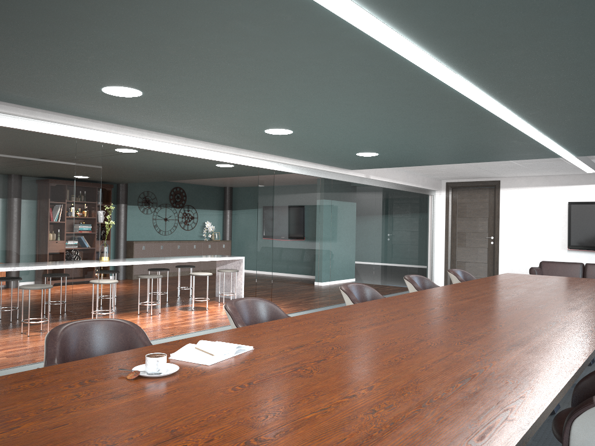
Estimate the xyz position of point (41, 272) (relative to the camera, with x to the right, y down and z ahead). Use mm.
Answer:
(-1993, 382, 4012)

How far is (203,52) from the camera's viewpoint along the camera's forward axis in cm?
253

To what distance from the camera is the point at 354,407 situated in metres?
1.36

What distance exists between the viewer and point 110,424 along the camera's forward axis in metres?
1.21

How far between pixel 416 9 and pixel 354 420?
1.53 metres

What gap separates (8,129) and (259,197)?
284 centimetres

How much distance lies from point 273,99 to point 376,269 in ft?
17.6

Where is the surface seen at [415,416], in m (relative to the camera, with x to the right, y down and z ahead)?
(0.30, 0.49, 1.31)

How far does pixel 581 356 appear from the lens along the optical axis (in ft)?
6.51

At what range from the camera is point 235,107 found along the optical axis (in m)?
3.69

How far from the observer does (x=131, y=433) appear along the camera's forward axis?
117cm

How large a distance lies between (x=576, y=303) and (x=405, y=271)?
5702mm

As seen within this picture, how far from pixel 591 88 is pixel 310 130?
7.19 ft

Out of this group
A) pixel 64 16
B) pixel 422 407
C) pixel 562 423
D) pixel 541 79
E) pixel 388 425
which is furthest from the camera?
pixel 541 79

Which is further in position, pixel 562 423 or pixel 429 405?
pixel 562 423

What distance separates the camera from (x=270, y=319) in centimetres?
305

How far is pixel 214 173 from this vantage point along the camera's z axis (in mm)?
8386

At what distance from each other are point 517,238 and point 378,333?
791 cm

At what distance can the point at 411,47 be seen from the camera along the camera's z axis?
7.73ft

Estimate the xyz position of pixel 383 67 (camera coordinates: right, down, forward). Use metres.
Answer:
(0.45, -0.82, 2.71)

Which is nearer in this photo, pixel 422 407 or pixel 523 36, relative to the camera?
pixel 422 407

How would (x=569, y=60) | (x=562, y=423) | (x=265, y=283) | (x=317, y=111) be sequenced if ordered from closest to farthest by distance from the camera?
(x=562, y=423) < (x=569, y=60) < (x=317, y=111) < (x=265, y=283)

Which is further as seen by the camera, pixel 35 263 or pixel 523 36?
pixel 35 263
